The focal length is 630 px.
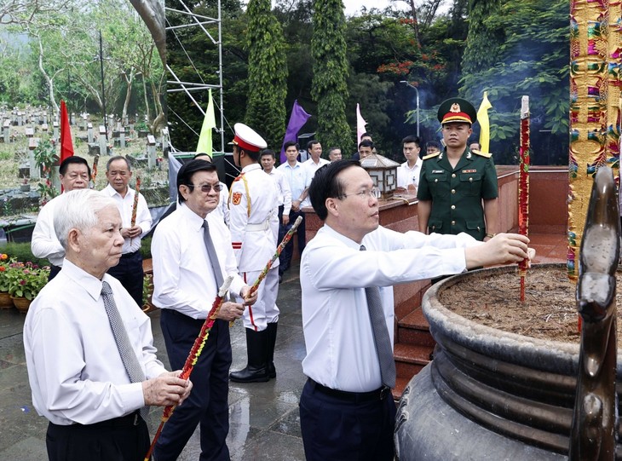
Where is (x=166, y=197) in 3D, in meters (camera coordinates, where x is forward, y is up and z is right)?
(11.14, 0.59, -2.55)

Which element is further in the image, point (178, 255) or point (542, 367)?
point (178, 255)

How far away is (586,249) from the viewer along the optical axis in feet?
3.95

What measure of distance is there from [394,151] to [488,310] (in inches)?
1225

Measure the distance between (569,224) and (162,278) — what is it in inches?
82.5

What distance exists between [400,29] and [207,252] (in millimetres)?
31163

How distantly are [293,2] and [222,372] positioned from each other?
102ft

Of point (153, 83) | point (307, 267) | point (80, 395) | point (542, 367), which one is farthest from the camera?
point (153, 83)

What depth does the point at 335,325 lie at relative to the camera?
2.46 meters

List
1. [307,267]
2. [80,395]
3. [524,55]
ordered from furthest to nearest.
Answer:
[524,55]
[307,267]
[80,395]

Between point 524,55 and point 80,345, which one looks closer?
point 80,345

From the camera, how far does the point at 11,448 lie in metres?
4.01

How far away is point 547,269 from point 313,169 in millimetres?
7359

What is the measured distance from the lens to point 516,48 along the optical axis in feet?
69.8

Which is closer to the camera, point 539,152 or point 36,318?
point 36,318

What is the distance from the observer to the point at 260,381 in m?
5.13

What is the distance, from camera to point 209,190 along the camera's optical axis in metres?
3.59

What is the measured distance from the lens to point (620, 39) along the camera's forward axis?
2.11 metres

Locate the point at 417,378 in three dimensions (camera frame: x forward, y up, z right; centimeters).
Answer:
(232, -55, 39)

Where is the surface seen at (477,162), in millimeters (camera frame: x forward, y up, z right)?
(4496, 487, 1189)

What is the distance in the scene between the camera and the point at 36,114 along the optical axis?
8539 mm

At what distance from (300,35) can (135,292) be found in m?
28.2

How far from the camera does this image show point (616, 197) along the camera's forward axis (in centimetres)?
124
